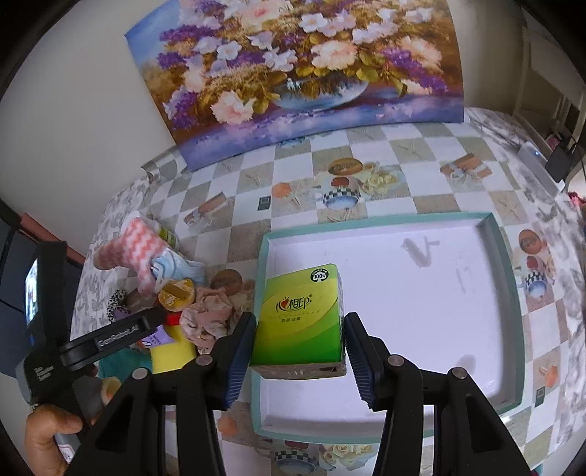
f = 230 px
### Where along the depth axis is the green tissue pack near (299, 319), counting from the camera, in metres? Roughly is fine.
0.10 m

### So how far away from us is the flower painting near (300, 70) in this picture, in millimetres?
277 mm

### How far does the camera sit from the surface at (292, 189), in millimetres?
327 mm

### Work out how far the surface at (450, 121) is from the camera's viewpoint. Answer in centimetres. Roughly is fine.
30 cm

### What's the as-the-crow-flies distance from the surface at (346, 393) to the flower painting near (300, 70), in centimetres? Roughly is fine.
46 cm

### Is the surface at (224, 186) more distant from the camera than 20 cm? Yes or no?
yes

